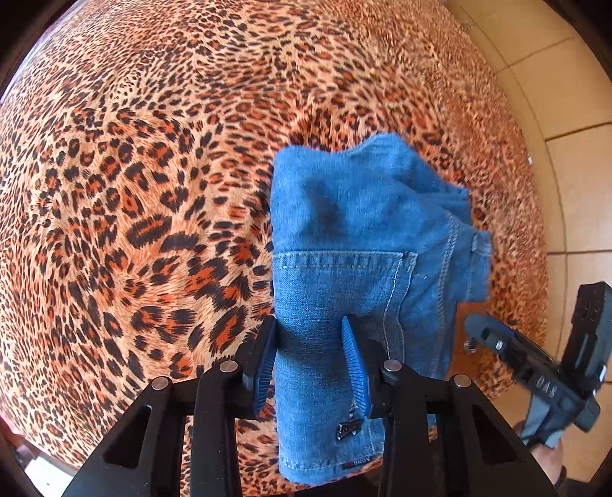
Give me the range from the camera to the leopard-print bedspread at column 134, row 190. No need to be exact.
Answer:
It's 6 in away.
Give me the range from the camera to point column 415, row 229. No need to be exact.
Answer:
It's 6 in away.
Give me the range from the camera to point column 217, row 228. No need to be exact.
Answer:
It's 7 in away.
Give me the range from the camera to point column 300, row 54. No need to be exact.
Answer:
It's 8 in away.
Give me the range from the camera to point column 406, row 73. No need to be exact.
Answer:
It's 10 in away.
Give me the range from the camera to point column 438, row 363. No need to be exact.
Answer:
It's 6 in away.
